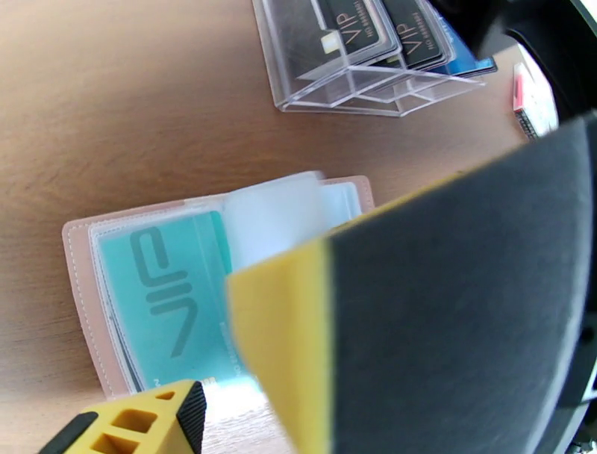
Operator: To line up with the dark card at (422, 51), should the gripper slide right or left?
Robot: right
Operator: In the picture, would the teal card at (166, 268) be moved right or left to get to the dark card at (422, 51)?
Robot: right
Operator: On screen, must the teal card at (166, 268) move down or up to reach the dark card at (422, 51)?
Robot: up
